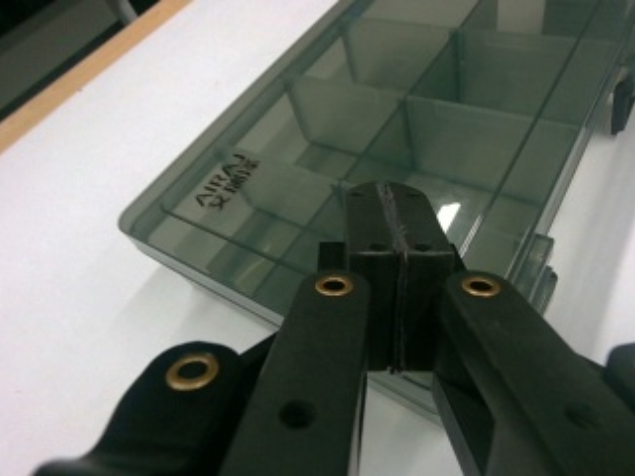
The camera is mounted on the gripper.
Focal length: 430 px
Query: So which is further, point 54,389 or point 284,165?
Result: point 54,389
Query: What depth would a depth sensor at the camera report for point 304,326, in inches? Just the number.
Result: 2.6
Query: Order point 431,26 and point 84,252 by distance to the camera: which is closest?
Result: point 431,26
